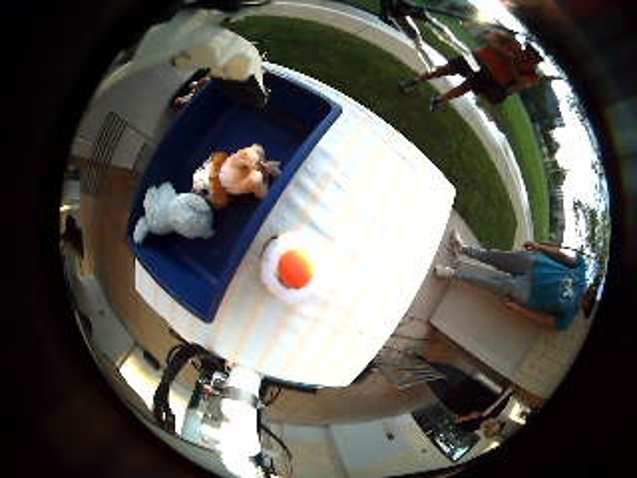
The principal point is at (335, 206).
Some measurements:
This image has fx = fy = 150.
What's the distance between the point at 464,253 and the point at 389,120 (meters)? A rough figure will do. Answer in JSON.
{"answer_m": 1.58}

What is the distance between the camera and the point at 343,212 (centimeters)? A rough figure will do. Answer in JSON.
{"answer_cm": 29}

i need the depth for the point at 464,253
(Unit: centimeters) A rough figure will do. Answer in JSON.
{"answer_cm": 125}

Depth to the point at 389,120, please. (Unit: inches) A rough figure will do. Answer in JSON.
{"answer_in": 46}

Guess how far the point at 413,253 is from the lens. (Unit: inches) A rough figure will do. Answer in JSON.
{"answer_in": 13}

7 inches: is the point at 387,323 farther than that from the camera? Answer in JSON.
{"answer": true}

